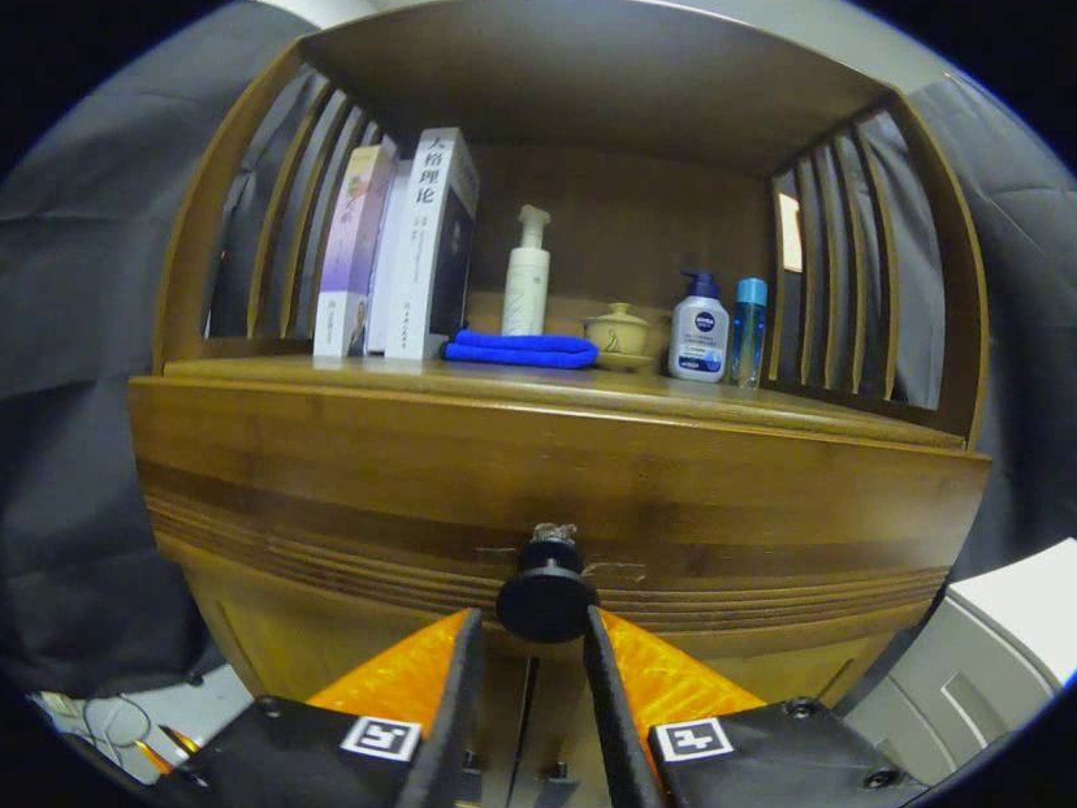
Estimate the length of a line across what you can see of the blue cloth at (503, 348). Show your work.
Real size: about 13.7 cm
Endpoints: (445, 345), (597, 353)
Size in the image = sqrt((597 - 445)^2 + (353 - 345)^2) = 152 px
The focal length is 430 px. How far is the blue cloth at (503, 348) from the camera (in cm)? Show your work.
Depth = focal length * real size / size in the image = 430 * 13.7 / 152 = 38.8 cm
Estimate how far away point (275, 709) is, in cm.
6.3
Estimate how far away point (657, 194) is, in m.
0.48
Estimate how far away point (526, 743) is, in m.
0.24
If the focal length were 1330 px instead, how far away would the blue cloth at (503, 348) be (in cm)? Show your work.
Depth = focal length * real size / size in the image = 1330 * 13.7 / 152 = 119.9 cm
